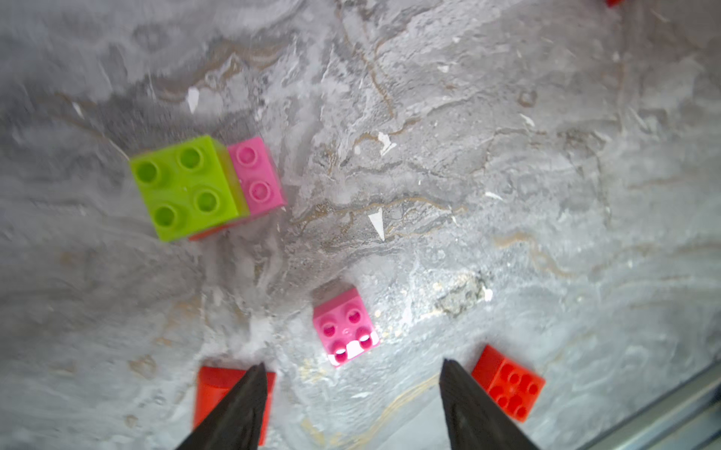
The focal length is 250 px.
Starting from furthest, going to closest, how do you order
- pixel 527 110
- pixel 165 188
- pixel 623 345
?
pixel 623 345
pixel 527 110
pixel 165 188

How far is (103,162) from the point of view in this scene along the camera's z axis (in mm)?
144

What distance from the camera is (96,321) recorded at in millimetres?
149

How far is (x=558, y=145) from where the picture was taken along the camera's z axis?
17.6 centimetres

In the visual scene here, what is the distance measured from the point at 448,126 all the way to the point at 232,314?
0.18 m

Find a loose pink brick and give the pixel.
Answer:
(346, 327)

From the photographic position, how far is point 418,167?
0.542ft

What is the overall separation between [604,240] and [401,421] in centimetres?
19.2

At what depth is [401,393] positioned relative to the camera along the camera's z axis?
0.573 ft

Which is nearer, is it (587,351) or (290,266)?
(290,266)

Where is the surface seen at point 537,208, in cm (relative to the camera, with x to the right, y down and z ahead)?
(12.9, -1.4, 17.7)

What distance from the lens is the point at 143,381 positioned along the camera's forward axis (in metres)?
0.15

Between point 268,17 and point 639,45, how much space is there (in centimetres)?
25.3

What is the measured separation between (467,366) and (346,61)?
0.21 metres

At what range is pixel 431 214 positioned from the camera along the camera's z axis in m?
0.17

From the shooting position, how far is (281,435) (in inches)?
6.57

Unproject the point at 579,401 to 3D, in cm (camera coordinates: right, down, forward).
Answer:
(17.4, 12.2, 19.3)
